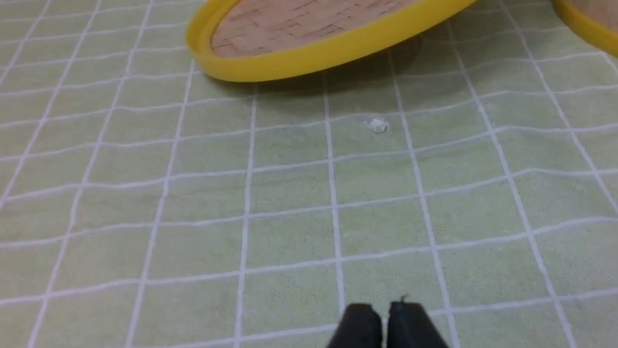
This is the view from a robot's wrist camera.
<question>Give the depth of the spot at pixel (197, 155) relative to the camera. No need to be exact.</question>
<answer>Roughly 40cm from the viewpoint.</answer>
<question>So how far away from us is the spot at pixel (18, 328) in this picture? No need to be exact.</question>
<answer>Depth: 31cm.</answer>
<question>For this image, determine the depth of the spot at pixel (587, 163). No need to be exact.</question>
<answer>Somewhere near 34cm.</answer>
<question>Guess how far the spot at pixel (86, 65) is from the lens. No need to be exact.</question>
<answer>About 50cm from the camera.</answer>
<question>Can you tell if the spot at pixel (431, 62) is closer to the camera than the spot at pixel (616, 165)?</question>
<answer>no</answer>
